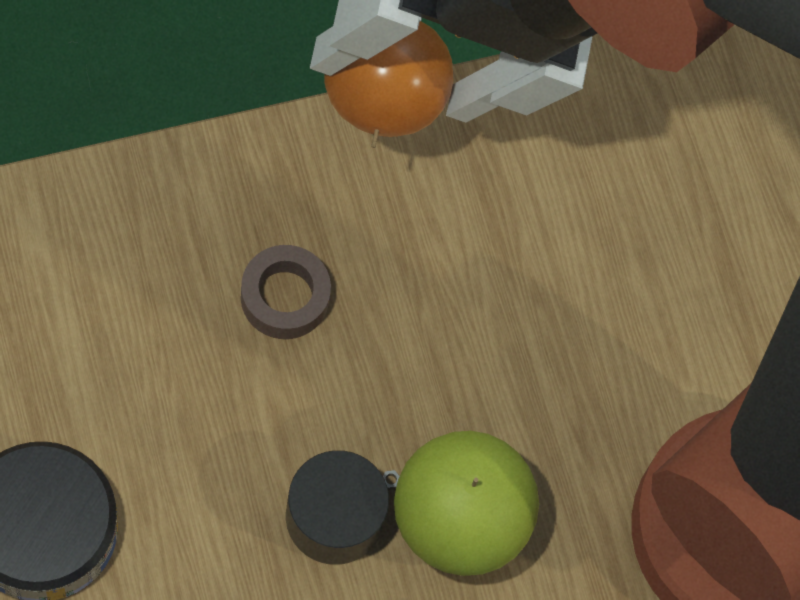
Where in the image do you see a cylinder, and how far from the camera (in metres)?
(336, 507), 1.336 metres

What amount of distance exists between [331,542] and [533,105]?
0.264 m

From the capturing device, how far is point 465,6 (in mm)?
1188

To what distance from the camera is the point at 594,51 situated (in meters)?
1.491

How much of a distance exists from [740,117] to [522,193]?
0.147 m

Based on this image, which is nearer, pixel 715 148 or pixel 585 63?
pixel 585 63

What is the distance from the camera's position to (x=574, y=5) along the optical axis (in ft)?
3.547

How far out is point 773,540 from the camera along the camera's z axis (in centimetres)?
122.4

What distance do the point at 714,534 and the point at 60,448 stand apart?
1.192 ft

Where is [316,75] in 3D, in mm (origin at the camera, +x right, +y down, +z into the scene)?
(-74, -199, 2134)

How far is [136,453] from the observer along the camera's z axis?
1.378 meters

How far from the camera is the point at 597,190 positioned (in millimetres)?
1459

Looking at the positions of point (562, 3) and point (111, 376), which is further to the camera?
point (111, 376)

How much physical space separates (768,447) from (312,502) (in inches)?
11.07

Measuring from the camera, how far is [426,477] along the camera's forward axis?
131.7 centimetres

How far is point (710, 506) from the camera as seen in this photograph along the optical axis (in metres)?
1.242

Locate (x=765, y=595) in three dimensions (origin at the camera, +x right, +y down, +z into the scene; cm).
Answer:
(19.2, 15.5, 126.7)

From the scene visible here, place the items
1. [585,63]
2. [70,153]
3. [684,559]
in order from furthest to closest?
[70,153] > [684,559] > [585,63]
